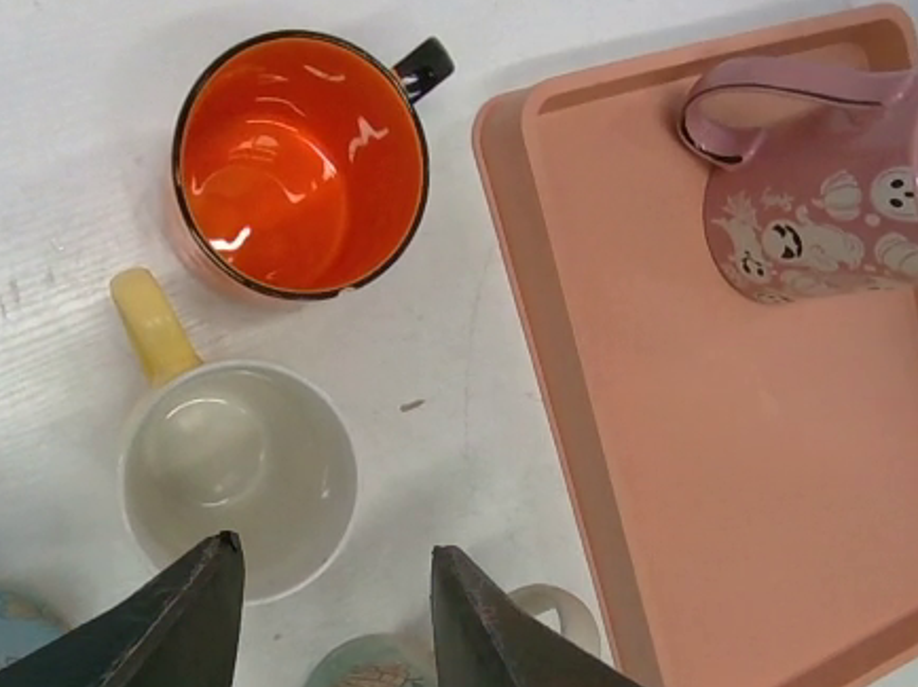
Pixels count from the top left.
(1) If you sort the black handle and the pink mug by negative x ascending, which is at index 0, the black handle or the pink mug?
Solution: The pink mug
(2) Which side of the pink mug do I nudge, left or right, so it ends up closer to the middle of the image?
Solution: Right
